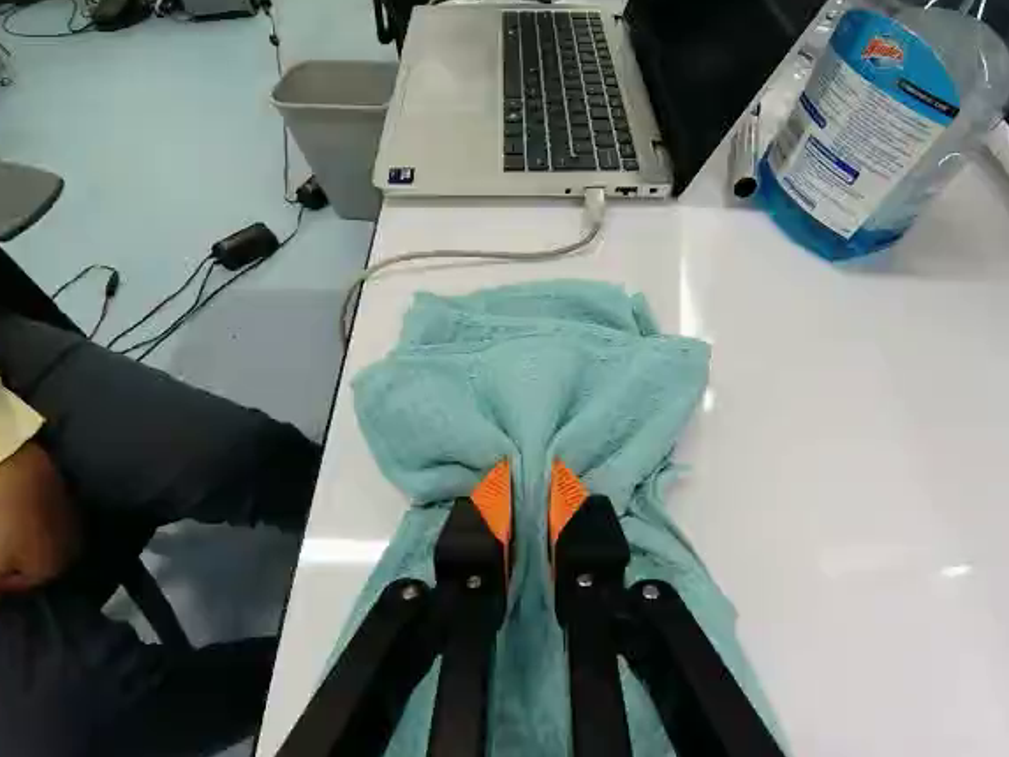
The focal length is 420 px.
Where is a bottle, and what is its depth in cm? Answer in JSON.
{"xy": [863, 124], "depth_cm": 23.3}
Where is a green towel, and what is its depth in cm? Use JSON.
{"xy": [527, 354], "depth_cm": 22.7}
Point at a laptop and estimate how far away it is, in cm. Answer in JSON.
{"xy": [520, 97], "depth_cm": 36.0}
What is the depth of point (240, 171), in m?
1.572
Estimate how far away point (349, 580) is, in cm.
18.8
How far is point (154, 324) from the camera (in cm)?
124.3
